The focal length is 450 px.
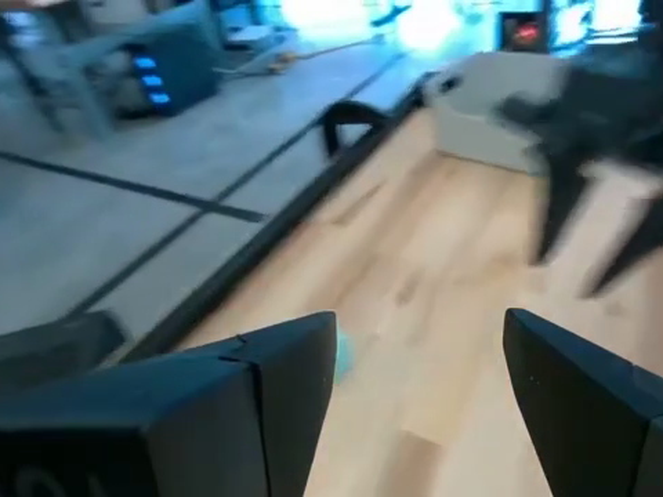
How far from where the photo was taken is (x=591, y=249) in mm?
364

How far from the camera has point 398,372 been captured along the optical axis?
313 millimetres

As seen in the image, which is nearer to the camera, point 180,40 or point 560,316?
point 560,316

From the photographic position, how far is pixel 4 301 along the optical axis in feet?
6.146

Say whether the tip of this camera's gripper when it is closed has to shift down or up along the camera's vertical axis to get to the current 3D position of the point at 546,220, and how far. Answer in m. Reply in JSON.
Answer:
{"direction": "up", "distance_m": 0.039}

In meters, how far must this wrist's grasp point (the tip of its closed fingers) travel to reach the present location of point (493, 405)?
0.206

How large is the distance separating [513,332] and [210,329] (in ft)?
1.069

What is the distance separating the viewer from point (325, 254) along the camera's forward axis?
16.91 inches

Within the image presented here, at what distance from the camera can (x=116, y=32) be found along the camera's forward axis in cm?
287.5

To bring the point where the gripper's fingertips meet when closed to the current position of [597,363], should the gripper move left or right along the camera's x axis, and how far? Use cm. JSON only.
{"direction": "right", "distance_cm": 2.3}

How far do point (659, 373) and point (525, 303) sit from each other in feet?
0.325

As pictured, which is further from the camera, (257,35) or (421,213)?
(257,35)

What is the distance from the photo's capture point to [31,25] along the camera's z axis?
106.41 inches

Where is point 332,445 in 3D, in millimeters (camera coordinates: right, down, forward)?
(1, 125, 283)

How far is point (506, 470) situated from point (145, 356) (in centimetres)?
27.1

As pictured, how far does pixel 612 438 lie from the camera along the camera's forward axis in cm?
6.0

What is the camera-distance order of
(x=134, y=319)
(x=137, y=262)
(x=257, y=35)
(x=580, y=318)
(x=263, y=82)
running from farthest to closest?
(x=257, y=35) > (x=263, y=82) > (x=137, y=262) > (x=134, y=319) > (x=580, y=318)

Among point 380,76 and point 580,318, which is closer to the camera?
point 580,318

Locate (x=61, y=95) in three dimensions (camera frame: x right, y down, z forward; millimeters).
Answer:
(-1733, -987, 3074)

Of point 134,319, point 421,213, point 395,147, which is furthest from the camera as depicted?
point 134,319

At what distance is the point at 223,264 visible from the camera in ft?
1.375

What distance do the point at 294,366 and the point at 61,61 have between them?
10.687ft

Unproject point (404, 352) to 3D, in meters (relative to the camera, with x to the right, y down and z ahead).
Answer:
(0.054, 0.077, 0.325)

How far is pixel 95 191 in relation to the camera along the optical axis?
2452mm

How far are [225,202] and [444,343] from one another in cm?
190.3

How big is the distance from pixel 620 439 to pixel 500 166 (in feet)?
1.538

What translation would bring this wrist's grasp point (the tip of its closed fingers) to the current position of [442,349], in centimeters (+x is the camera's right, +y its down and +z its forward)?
(6.0, 5.4, 21.2)
